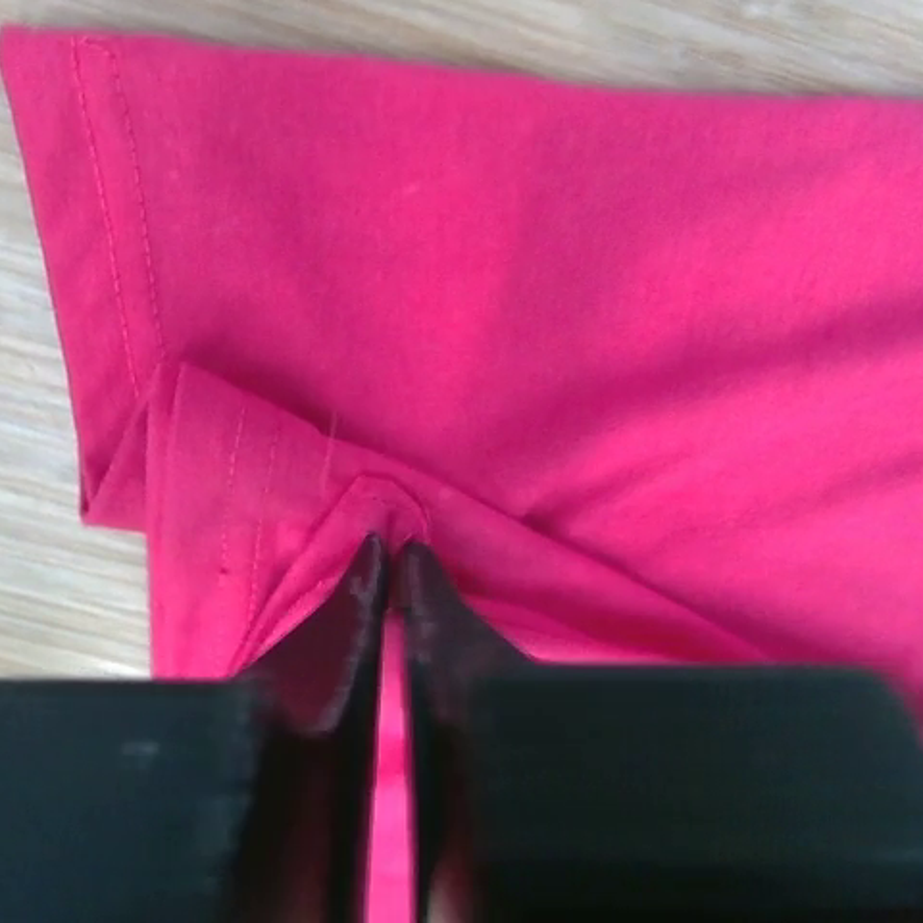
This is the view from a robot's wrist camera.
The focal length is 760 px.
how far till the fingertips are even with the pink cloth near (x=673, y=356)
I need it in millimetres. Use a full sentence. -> In the pointing direction, the distance still to close between the jaws and the pink cloth near (x=673, y=356) is 31 millimetres.
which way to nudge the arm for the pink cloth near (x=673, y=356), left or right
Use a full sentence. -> The pink cloth near (x=673, y=356) is positioned to the gripper's right.
